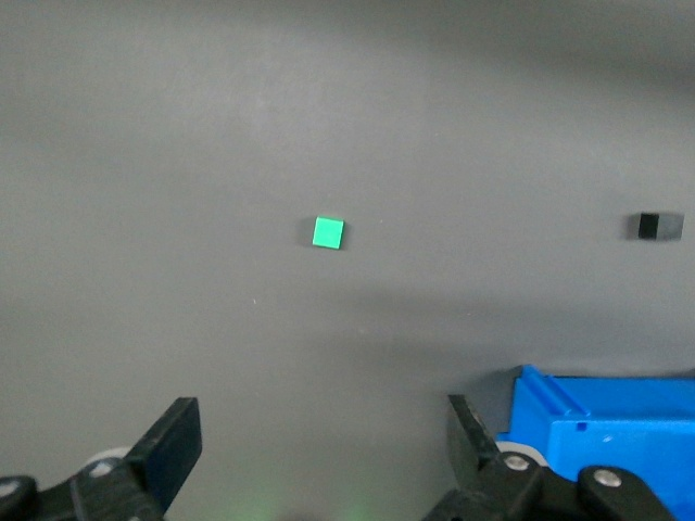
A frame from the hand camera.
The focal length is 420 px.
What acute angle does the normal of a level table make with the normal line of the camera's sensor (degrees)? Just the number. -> 11
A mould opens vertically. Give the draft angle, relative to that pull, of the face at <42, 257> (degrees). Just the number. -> 90
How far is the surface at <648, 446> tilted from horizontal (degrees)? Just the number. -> 12
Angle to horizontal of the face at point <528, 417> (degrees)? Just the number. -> 84
